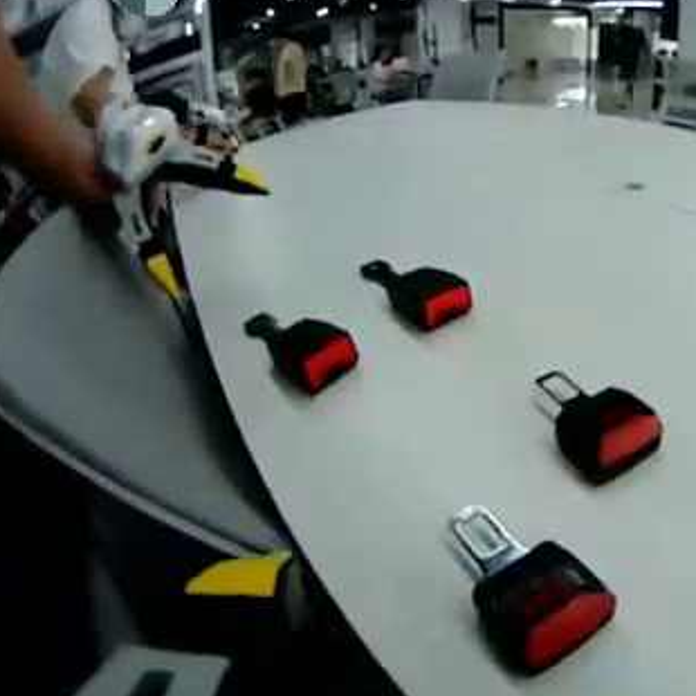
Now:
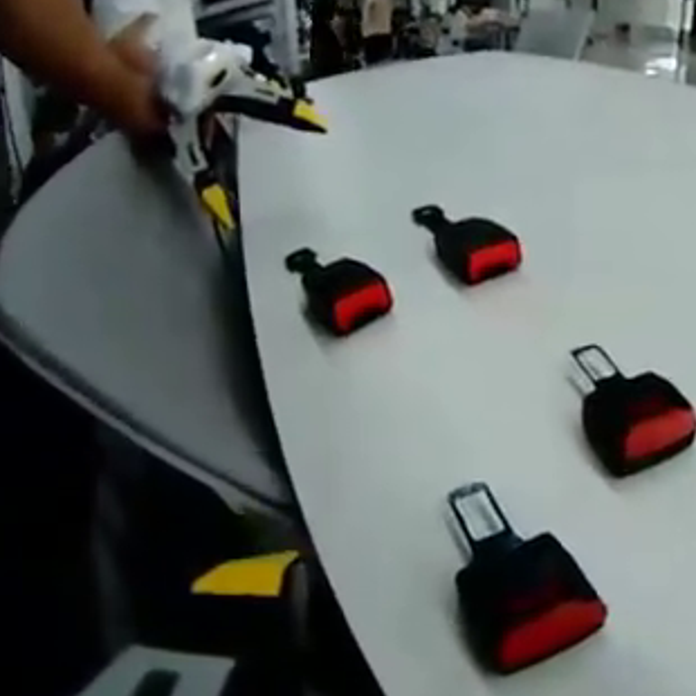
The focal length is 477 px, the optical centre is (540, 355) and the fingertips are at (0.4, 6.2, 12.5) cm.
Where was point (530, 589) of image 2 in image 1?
[542, 593]
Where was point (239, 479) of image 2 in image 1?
[243, 536]
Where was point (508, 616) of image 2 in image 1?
[527, 621]
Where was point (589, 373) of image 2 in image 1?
[555, 397]
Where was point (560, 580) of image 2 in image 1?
[569, 580]
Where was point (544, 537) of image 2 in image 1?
[546, 545]
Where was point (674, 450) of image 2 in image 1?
[645, 453]
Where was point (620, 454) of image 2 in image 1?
[596, 465]
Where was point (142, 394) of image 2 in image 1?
[138, 461]
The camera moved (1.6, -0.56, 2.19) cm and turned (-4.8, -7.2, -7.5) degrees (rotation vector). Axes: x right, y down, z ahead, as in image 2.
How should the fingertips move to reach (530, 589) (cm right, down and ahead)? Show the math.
Same point in image 1: (542, 593)
Lens distortion: too large to triangulate
Depth ≈ 16.6 cm
Right of the camera ≈ -0.4 cm
Down from the camera ≈ 8.9 cm
From the fingertips = (right, down, depth) − fingertips = (-0.4, 8.9, 16.6) − (0.4, 6.2, 12.5) = (-0.8, 2.7, 4.1) cm
If I closed now, would that point be between the fingertips? no
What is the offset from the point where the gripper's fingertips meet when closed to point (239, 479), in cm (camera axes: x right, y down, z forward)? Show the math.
Same point in image 1: (243, 536)
Lens distortion: too large to triangulate
Depth ≈ 19.8 cm
Right of the camera ≈ -15.1 cm
Down from the camera ≈ 6.2 cm
From the fingertips = (right, down, depth) − fingertips = (-15.1, 6.2, 19.8) − (0.4, 6.2, 12.5) = (-15.5, 0.0, 7.3) cm
If I closed now, would that point be between the fingertips? no
